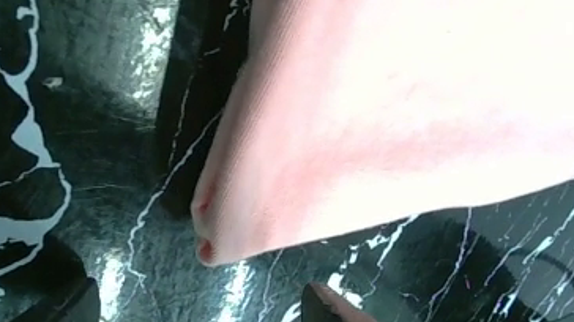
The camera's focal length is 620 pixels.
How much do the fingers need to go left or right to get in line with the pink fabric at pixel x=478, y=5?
Close to 3 inches right.
